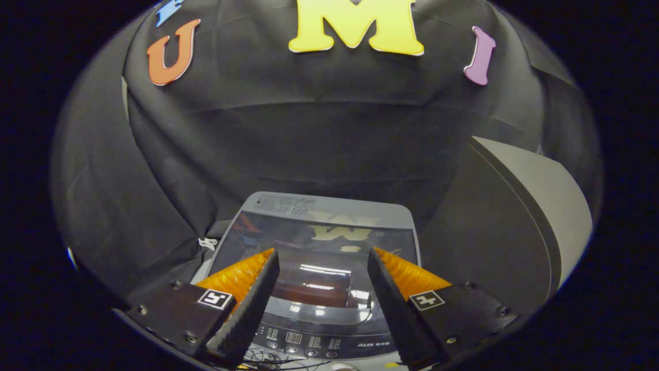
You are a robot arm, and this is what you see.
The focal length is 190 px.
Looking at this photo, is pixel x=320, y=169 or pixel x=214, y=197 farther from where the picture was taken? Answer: pixel x=214, y=197
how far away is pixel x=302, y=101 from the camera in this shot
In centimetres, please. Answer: 47.7
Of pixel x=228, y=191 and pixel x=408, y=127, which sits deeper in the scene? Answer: pixel x=228, y=191
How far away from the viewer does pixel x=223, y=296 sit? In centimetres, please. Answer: 6.7
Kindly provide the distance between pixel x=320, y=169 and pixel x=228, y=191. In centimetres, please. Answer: 45.6
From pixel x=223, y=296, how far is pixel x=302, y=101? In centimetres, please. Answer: 53.2
